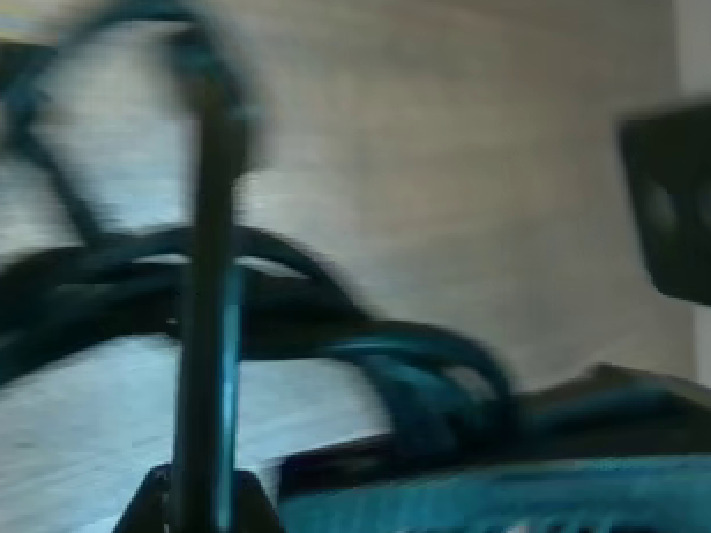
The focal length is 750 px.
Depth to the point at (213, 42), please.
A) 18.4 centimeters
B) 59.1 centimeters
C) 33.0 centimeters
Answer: C) 33.0 centimeters
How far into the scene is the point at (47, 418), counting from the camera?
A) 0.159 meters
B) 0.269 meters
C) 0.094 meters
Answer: B) 0.269 meters
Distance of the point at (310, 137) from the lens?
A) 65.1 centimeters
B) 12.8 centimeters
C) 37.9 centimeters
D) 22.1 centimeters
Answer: C) 37.9 centimeters
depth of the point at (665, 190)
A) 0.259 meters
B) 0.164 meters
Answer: B) 0.164 meters
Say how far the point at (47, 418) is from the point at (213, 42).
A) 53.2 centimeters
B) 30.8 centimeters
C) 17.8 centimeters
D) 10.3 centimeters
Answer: C) 17.8 centimeters
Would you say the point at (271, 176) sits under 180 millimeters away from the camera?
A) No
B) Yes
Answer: A) No
